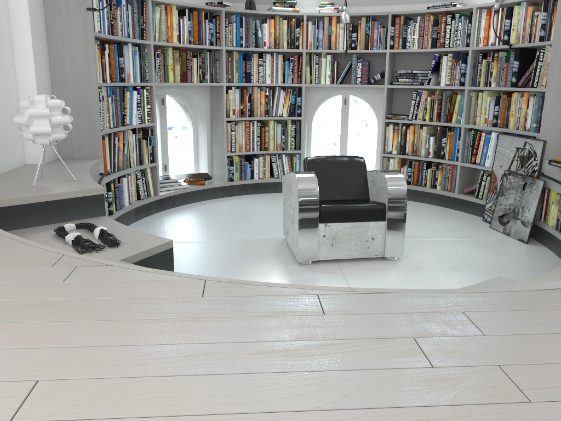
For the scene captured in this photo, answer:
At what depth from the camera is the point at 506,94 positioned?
4583 millimetres

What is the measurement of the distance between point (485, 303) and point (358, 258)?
7.57 feet

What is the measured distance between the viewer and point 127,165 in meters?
4.52

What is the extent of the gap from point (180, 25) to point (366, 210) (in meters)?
2.78

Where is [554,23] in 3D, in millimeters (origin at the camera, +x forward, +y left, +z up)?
(3961, -2237, 1407)

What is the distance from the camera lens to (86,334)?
1.22 metres

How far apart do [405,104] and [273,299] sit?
470 centimetres

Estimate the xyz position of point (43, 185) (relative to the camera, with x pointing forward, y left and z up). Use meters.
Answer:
(2.89, 1.41, 0.06)

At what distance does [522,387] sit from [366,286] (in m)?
2.19

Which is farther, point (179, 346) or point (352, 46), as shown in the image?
point (352, 46)

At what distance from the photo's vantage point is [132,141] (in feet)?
14.9

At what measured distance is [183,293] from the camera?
146 centimetres

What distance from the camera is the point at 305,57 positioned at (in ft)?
18.3

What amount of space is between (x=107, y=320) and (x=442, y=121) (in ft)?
15.1

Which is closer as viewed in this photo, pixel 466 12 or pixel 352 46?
pixel 466 12

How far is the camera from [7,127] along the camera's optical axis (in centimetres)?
331

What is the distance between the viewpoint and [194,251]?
3.81m

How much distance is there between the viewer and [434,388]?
102 cm

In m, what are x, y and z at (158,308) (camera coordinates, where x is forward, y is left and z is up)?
(1.36, 0.34, -0.32)

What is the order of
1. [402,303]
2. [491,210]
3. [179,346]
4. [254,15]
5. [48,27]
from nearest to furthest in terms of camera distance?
1. [179,346]
2. [402,303]
3. [48,27]
4. [491,210]
5. [254,15]

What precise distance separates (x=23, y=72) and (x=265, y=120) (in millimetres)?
2909

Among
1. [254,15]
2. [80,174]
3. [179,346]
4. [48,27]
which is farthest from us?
[254,15]

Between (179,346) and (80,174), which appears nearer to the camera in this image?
(179,346)
